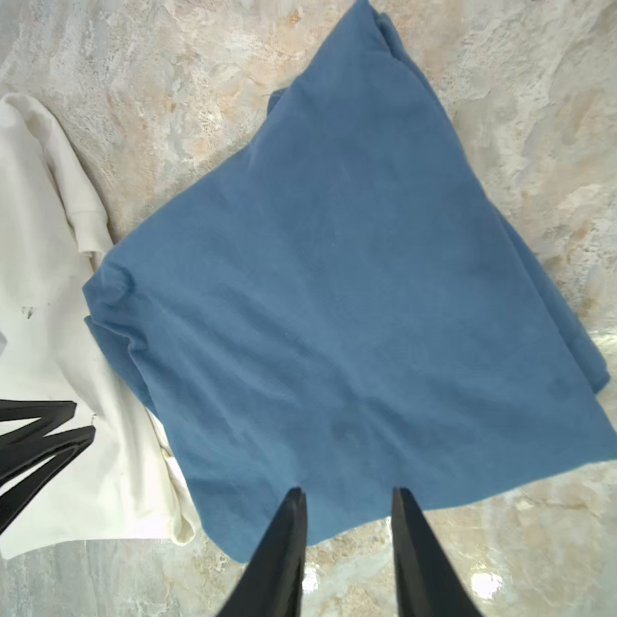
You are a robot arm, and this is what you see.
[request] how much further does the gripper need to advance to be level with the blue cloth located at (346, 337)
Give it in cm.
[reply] ~9.8 cm
